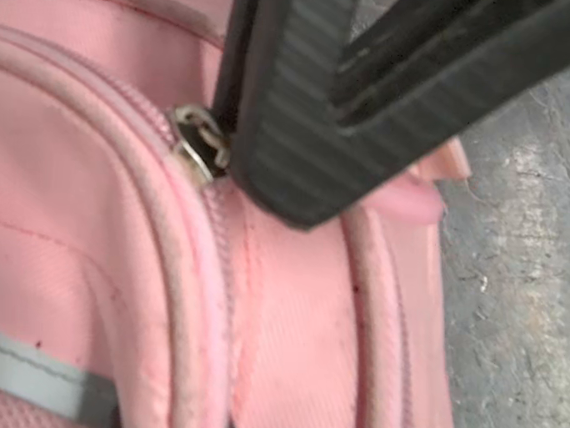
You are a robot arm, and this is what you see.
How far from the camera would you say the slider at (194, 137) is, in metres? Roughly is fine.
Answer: The camera is 0.09 metres from the slider at (194, 137).
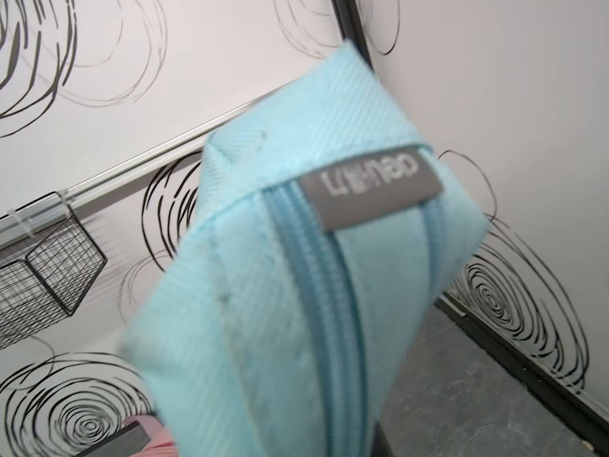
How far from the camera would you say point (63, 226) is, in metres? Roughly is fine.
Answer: The camera is 0.51 metres from point (63, 226).
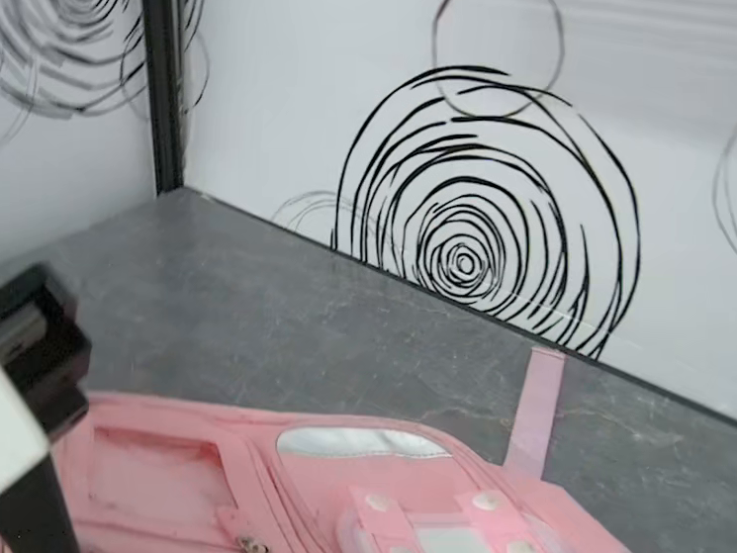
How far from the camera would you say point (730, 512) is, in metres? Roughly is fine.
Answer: The camera is 0.50 metres from point (730, 512).
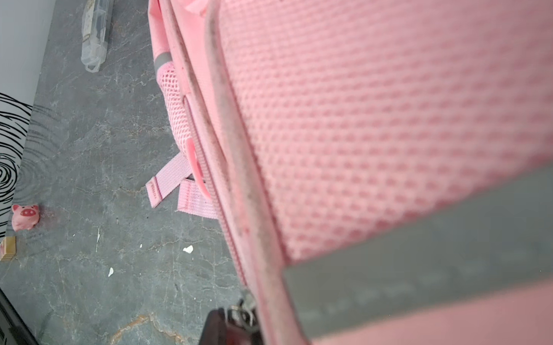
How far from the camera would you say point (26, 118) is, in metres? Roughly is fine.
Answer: The camera is 0.47 metres from point (26, 118).
